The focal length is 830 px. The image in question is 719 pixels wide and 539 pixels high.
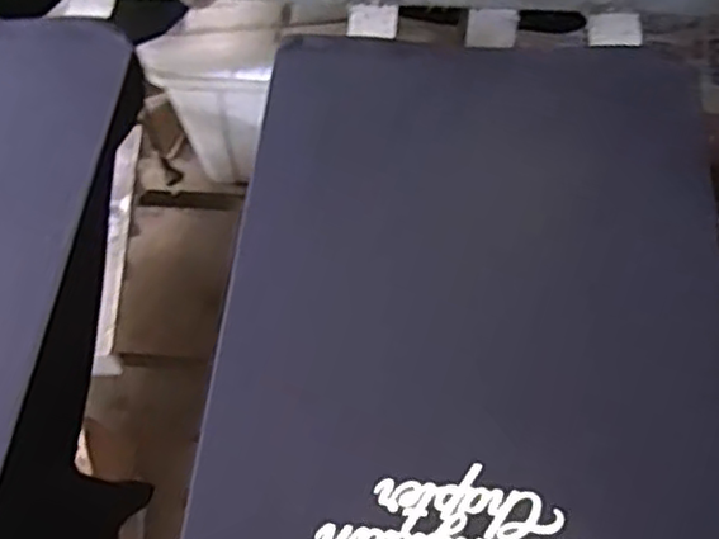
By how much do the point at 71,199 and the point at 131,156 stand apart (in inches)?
30.76

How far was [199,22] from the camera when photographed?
5.318ft

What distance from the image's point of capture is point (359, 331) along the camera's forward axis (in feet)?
2.147

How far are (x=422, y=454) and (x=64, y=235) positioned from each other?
363 millimetres

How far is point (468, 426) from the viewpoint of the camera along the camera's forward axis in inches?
24.58

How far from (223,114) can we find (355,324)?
1.152m

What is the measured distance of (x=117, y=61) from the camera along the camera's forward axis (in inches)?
32.94

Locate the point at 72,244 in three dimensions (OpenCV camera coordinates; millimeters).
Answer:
(-252, -21, 721)

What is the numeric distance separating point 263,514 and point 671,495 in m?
0.287

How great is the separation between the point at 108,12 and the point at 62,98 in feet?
0.530

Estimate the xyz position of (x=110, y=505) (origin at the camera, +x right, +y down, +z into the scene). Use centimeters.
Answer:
(-22.8, 21.6, 74.3)

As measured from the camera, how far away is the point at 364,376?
2.095 ft

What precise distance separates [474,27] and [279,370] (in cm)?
47.0

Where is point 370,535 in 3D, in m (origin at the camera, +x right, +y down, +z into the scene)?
(0.007, 0.187, 0.577)

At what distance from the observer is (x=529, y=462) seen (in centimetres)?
60.8

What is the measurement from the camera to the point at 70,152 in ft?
2.501

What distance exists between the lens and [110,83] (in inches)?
32.20

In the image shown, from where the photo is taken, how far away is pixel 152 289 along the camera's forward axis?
1.718m
